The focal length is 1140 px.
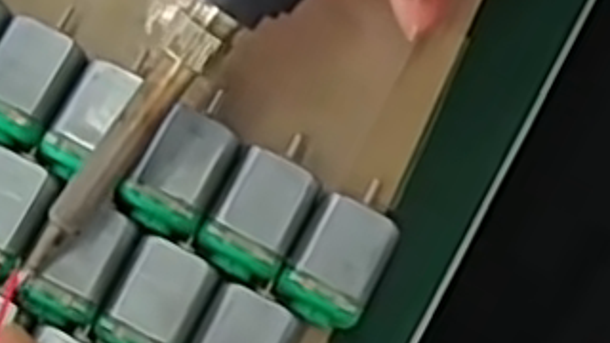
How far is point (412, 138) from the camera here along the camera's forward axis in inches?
10.42

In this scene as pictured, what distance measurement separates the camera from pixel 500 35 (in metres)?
0.272

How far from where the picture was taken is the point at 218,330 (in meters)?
0.234

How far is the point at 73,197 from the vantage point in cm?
22.2

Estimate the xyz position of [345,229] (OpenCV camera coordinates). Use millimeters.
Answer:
(9, 12, 243)

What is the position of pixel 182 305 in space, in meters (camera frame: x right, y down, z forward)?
(-0.025, 0.028, 0.235)

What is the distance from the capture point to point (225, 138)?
244mm

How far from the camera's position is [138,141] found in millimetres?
220

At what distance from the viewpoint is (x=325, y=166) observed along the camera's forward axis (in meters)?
0.259

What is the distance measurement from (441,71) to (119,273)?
9.0 cm

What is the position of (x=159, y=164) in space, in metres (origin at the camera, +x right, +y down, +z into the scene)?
(-0.031, -0.001, 0.240)

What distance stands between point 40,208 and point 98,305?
2.4 centimetres

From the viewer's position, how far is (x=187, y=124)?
242 mm

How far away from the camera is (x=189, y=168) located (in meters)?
0.241

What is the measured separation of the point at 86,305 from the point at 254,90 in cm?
6.3

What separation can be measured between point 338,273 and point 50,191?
0.207 ft
